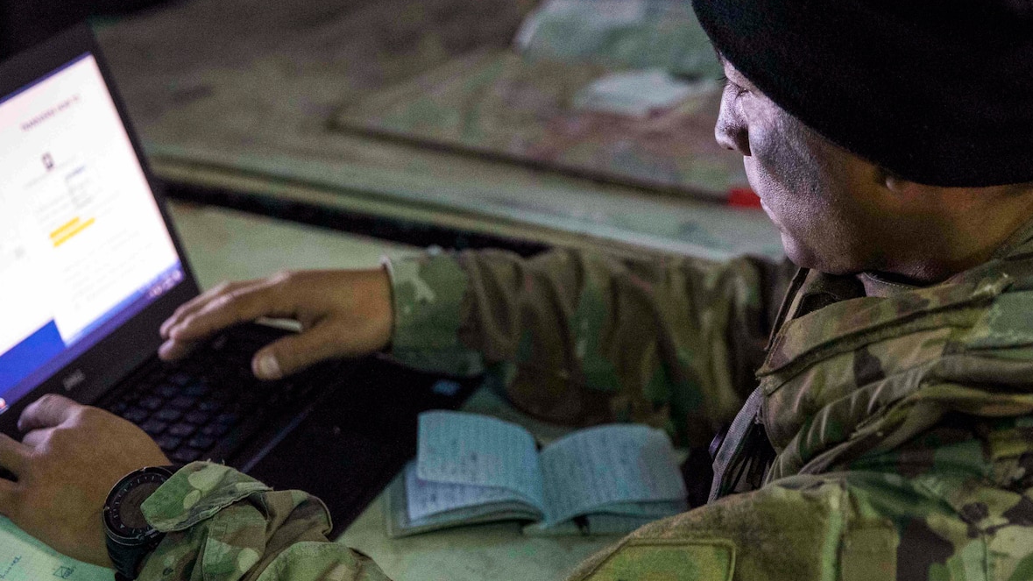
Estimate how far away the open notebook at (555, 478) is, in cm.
99.4
